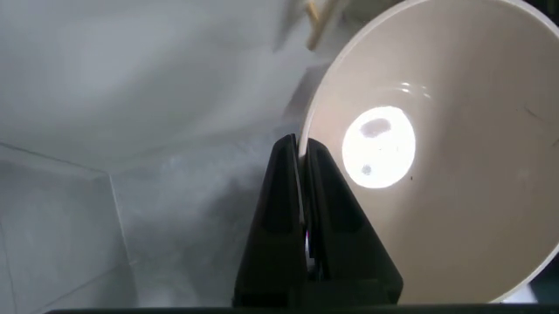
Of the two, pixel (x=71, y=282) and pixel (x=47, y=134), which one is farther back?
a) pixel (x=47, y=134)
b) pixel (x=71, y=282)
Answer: b) pixel (x=71, y=282)
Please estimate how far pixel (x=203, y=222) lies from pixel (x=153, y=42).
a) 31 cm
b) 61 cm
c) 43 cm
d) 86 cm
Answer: b) 61 cm
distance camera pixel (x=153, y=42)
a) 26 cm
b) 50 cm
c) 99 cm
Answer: a) 26 cm
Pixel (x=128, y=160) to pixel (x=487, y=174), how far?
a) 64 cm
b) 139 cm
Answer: a) 64 cm
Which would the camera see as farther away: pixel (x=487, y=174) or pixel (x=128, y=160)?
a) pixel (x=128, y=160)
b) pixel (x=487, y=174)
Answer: a) pixel (x=128, y=160)
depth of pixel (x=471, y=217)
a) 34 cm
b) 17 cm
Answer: b) 17 cm
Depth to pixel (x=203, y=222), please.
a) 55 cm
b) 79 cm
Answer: b) 79 cm
